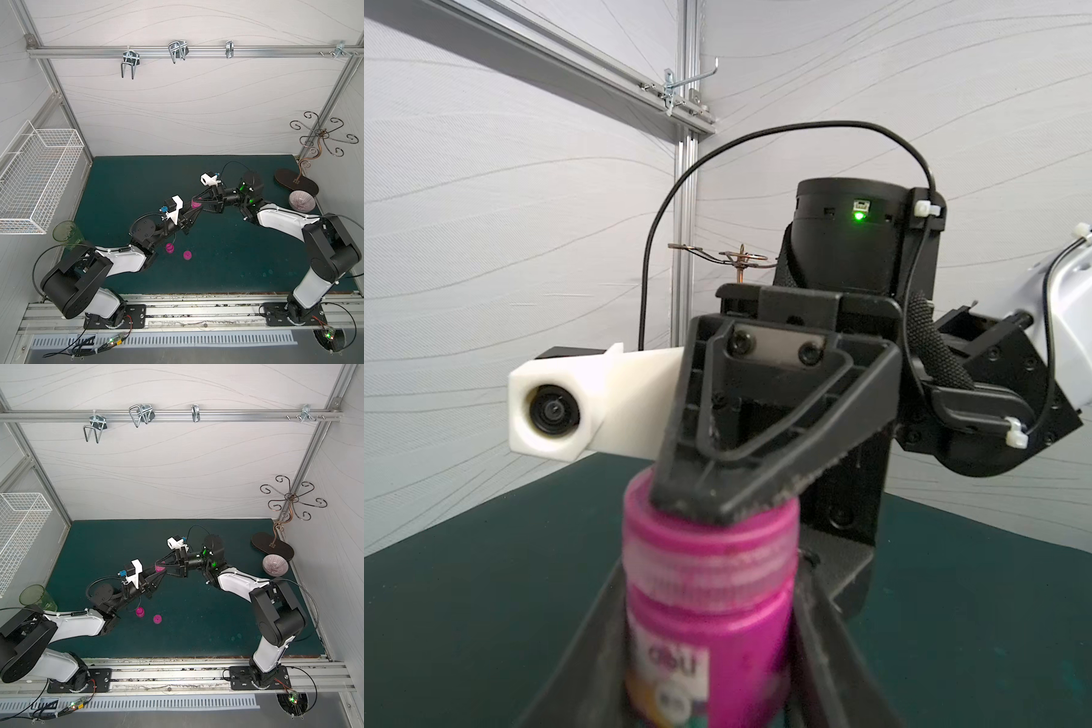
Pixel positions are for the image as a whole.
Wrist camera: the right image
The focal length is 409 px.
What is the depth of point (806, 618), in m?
0.08
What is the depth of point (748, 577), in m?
0.07
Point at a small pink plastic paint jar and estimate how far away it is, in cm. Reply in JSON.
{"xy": [707, 631], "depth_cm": 6.9}
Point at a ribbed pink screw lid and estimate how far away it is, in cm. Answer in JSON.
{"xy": [711, 536], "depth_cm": 7.0}
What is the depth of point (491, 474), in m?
0.57
